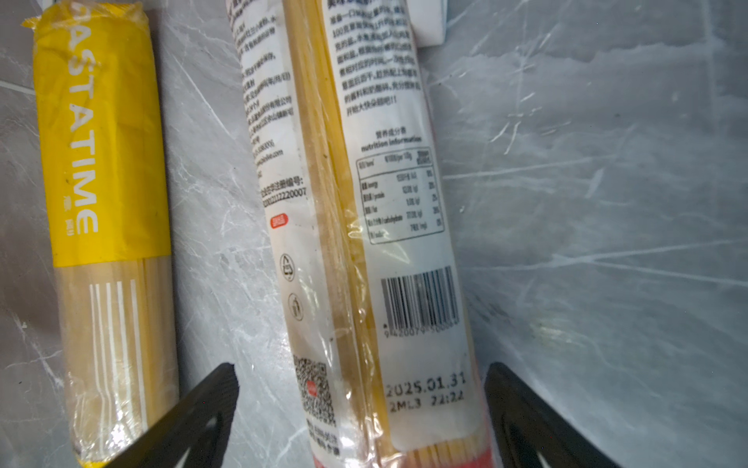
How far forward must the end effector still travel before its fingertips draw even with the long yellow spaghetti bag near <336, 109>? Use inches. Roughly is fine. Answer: 2 inches from the fingertips.
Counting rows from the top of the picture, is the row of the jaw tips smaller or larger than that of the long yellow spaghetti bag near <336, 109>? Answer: The row number is larger for the jaw tips.
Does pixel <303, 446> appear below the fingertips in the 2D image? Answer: Yes.
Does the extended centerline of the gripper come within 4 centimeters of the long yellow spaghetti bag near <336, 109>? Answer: no
